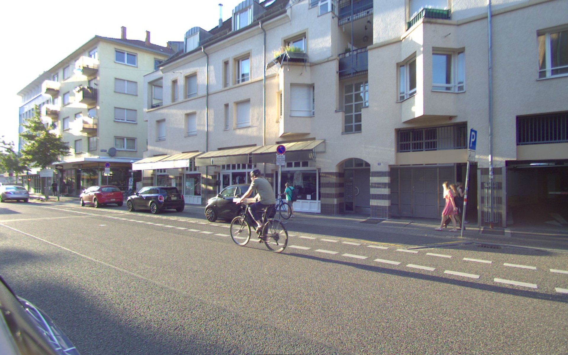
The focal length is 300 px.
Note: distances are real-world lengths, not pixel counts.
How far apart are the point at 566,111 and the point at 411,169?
18.0ft

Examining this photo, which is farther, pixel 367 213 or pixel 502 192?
pixel 367 213

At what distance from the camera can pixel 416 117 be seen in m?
11.5

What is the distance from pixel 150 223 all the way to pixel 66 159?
108 ft

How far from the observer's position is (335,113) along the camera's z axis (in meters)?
14.2

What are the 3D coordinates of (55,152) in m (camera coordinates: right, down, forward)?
(-21.75, -2.28, 28.60)

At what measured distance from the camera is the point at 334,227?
1066 cm

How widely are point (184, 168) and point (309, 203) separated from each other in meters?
11.0

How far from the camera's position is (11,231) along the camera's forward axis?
29.3 ft

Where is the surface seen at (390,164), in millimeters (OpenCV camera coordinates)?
(4727, -520, 12573)

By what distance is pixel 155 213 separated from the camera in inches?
599

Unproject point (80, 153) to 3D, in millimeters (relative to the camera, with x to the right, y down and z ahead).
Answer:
(-22517, -2529, 33468)

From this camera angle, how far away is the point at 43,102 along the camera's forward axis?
42.4m

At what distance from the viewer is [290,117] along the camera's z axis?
1487 cm

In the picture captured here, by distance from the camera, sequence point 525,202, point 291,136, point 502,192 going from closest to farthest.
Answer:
point 502,192, point 291,136, point 525,202

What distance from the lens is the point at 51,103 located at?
3995 cm

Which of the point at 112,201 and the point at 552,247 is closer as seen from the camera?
the point at 552,247

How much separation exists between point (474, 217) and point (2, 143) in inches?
2181

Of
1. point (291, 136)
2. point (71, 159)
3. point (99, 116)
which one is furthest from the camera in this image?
point (71, 159)

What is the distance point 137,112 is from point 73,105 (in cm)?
918

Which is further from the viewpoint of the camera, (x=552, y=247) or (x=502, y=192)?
(x=502, y=192)

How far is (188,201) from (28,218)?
9741mm

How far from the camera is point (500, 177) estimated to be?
405 inches
